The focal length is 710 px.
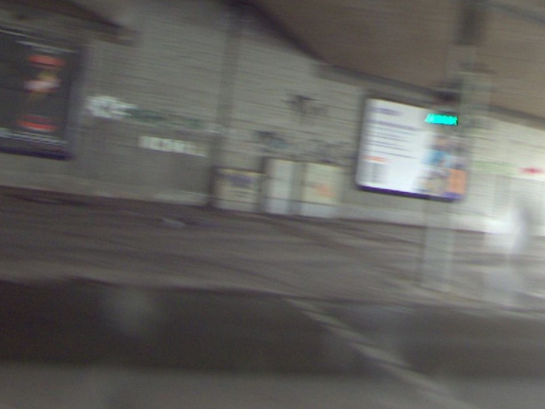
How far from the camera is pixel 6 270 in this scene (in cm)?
834

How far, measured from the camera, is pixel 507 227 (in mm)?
22778

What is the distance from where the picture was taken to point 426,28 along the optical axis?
13.0 m

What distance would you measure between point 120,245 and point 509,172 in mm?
15782

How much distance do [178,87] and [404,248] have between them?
26.5 ft

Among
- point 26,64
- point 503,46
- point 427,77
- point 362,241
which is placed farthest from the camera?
point 427,77

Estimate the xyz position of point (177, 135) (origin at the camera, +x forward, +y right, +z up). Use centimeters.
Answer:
(1901, -237, 175)

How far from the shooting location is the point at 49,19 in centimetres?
1784

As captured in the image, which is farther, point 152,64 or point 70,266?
point 152,64

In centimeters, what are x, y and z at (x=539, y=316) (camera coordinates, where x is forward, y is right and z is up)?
(906, 357, -146)

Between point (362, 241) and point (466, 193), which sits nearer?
point (362, 241)

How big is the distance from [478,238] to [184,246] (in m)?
11.2

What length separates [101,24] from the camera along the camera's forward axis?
1822cm

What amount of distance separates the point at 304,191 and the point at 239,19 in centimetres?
480

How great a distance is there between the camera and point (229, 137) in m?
19.4

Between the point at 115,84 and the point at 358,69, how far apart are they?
21.0 ft

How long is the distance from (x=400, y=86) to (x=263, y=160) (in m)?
4.84

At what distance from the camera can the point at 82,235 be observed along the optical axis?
35.8 ft

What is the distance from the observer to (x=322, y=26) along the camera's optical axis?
14743mm

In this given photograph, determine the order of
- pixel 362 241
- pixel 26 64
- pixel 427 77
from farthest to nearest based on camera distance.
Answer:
pixel 427 77
pixel 26 64
pixel 362 241

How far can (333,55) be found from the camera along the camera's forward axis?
18268 mm

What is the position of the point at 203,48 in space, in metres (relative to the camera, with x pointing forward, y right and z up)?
(19.03, -1.75, 3.95)

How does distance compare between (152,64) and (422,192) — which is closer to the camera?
(152,64)
